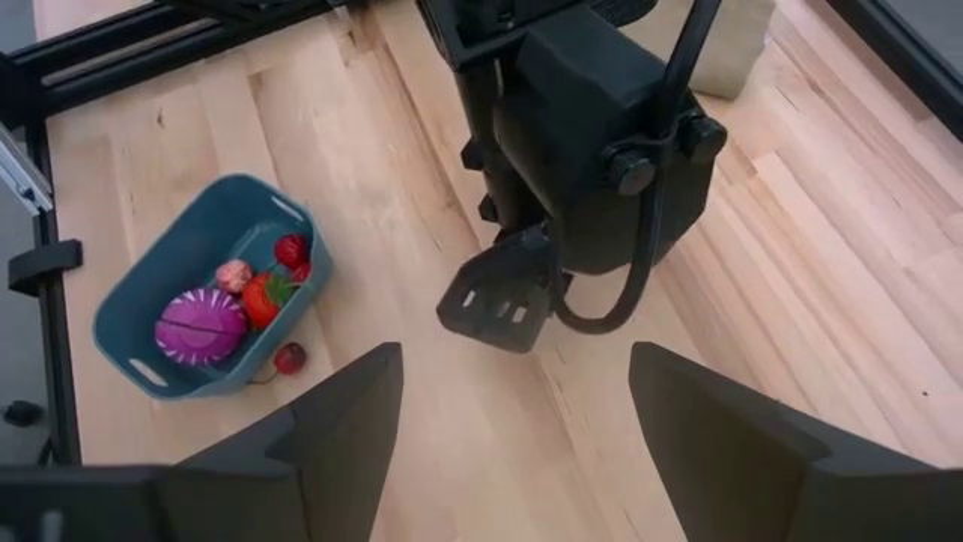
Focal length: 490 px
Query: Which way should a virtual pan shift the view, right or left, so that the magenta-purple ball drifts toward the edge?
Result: Right
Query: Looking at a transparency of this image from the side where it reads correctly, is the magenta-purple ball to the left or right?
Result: Left
